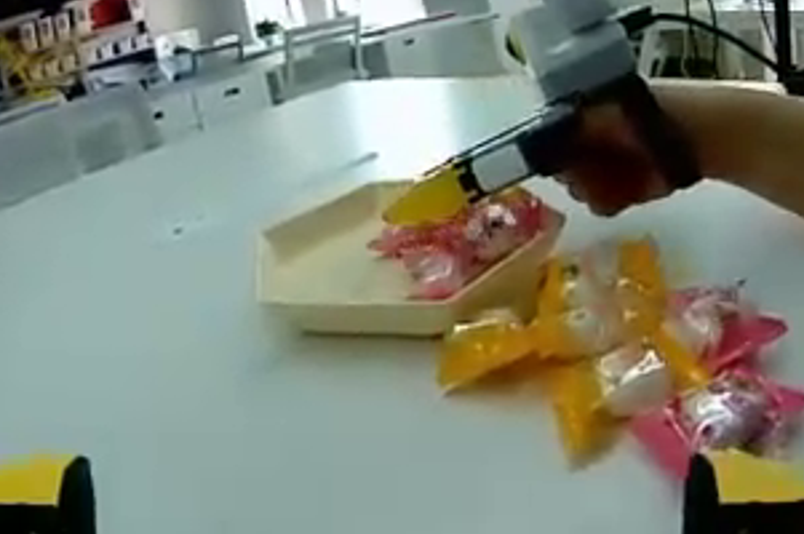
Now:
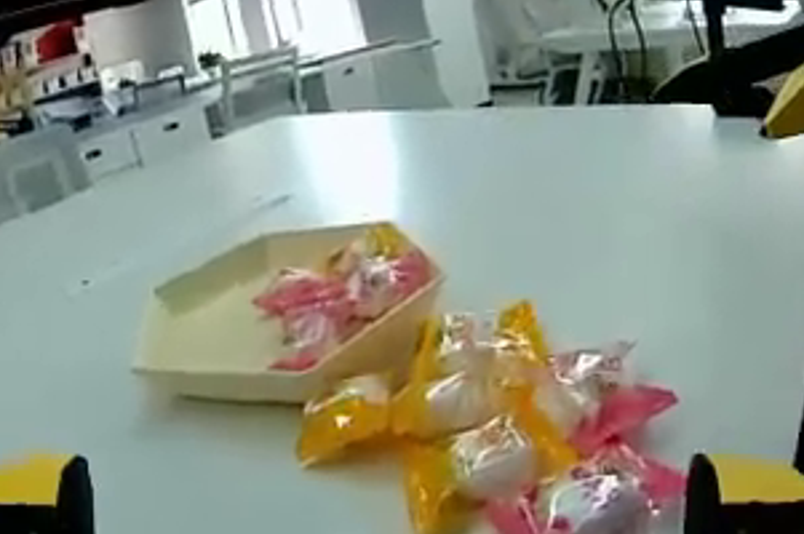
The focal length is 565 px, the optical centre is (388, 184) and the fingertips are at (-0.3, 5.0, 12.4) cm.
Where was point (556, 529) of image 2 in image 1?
[703, 435]
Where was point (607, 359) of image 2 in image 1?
[724, 293]
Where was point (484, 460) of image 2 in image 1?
[628, 378]
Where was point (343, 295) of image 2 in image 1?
[463, 236]
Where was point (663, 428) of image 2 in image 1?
[778, 353]
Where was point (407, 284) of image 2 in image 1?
[527, 227]
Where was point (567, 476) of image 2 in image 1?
[704, 390]
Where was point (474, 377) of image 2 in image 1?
[604, 308]
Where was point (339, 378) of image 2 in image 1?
[476, 309]
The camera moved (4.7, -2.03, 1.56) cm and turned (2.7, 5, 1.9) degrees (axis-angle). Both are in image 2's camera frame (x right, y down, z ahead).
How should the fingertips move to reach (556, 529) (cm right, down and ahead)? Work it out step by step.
In image 1: (703, 435)
Lens distortion: too large to triangulate
Estimated depth ≈ 15.7 cm
Right of the camera ≈ 5.6 cm
Down from the camera ≈ 11.6 cm
Offset = (right, down, depth) - fingertips = (5.6, 11.6, 15.7) - (-0.3, 5.0, 12.4) = (5.9, 6.6, 3.3) cm
If I closed now, would that point be between the fingertips? no
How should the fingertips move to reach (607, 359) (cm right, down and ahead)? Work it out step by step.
In image 1: (724, 293)
Lens distortion: too large to triangulate
Estimated depth ≈ 23.4 cm
Right of the camera ≈ 9.9 cm
Down from the camera ≈ 7.9 cm
Offset = (right, down, depth) - fingertips = (9.9, 7.9, 23.4) - (-0.3, 5.0, 12.4) = (10.2, 2.9, 11.0) cm
If I closed now, would that point be between the fingertips? no
